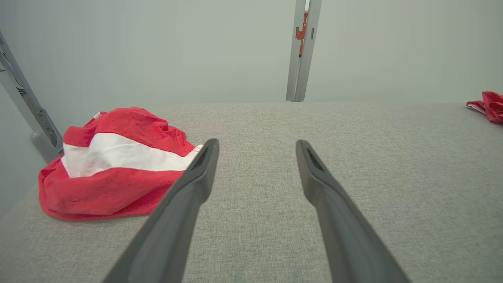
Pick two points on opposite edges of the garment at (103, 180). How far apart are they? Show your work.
Real size ~ 14.6 cm
Endpoints: (74, 220), (152, 114)
Size in pixels = sqrt((152 - 74)**2 + (220 - 114)**2) = 132 px
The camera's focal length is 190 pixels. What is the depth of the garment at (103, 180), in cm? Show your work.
Depth = focal length * real size / size in pixels = 190 * 14.6 / 132 = 21.0 cm
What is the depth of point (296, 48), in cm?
66.3
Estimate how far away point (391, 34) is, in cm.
64.9
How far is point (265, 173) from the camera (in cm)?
24.7
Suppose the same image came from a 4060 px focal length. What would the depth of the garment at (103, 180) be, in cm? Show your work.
Depth = focal length * real size / size in pixels = 4060 * 14.6 / 132 = 449.1 cm
